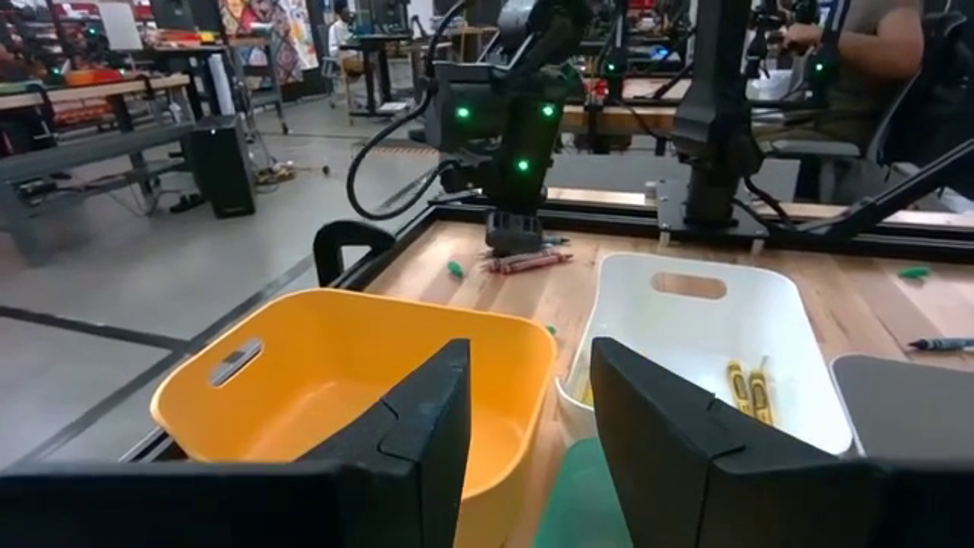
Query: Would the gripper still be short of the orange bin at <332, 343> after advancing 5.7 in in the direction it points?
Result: yes
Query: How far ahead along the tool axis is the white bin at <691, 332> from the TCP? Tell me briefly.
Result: That'd be 10.4 in.
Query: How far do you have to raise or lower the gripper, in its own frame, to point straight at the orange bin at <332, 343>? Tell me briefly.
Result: Go 4.6 in down.
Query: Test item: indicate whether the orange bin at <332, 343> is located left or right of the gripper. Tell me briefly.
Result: Looks like left.
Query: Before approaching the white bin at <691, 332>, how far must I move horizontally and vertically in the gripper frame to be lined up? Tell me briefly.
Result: Shift 6.0 in right and 4.8 in down.
